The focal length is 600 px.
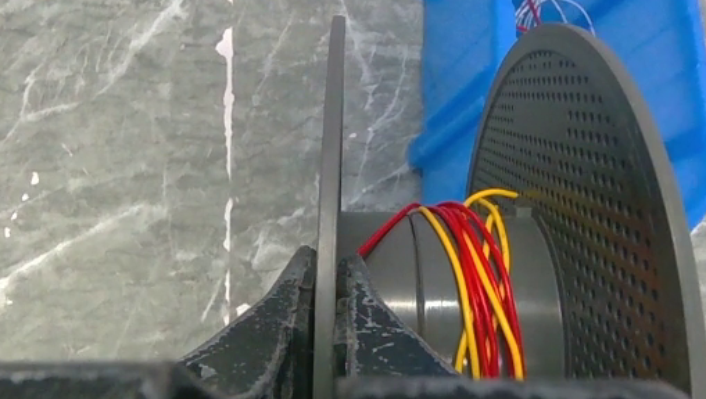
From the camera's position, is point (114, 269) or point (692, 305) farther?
point (114, 269)

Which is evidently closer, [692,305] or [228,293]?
[692,305]

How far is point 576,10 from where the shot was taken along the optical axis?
463 millimetres

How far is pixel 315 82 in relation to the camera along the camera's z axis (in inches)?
15.32

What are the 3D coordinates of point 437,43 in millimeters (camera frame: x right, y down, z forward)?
(57, -105, 400)

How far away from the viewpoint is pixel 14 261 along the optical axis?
0.297 m

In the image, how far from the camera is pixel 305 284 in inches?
4.64

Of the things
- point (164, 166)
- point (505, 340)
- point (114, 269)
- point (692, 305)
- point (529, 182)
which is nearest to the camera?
point (692, 305)

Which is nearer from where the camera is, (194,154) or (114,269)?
(114,269)

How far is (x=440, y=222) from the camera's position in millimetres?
171

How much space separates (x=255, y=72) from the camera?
37.6 cm

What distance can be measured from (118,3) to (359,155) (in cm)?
17.3

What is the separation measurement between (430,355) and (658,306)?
0.054m

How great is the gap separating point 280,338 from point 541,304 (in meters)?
0.088

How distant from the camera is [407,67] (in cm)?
41.8

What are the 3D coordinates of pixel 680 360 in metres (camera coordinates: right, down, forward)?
(0.058, 0.028, 0.104)

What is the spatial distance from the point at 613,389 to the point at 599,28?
0.470 m

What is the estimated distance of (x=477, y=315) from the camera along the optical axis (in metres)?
0.152

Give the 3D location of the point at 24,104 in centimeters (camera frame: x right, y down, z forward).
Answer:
(-17.7, -5.1, 32.2)

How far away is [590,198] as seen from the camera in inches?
5.57

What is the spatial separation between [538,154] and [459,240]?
3.5cm

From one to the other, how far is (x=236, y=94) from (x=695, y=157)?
0.902 ft

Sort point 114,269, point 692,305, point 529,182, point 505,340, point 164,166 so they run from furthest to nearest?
point 164,166, point 114,269, point 529,182, point 505,340, point 692,305
